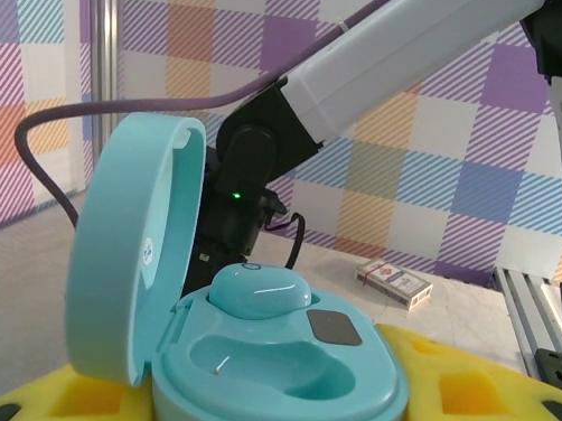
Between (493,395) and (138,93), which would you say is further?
(138,93)

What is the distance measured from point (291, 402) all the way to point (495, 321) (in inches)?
23.68

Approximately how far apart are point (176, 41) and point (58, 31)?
0.19m

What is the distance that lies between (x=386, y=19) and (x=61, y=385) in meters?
0.28

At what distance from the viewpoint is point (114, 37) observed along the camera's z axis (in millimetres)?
773

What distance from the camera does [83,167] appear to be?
83.0 cm

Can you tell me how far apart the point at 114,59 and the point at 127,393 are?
0.83 m

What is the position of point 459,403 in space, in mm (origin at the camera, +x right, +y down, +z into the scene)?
(28, 30, 71)

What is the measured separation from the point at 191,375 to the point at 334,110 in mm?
259

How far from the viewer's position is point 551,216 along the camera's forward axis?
676 mm

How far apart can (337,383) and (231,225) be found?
0.28 metres

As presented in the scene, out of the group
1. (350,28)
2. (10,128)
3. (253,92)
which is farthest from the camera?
(10,128)

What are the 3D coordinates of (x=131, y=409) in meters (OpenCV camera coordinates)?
(-0.021, 0.027, 0.061)

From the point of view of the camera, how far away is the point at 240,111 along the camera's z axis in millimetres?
299

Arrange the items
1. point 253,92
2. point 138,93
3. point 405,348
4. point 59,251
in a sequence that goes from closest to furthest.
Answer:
point 405,348 → point 253,92 → point 59,251 → point 138,93

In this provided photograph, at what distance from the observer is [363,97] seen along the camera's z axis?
0.972 feet

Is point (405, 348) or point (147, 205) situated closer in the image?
point (147, 205)

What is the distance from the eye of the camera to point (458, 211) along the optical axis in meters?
0.71

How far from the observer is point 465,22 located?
273 millimetres

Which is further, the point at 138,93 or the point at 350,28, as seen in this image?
the point at 138,93

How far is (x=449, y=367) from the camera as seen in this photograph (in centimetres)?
7.1

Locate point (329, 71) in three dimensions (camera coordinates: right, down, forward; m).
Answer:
(0.033, -0.093, 0.290)

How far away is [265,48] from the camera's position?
2.350 feet
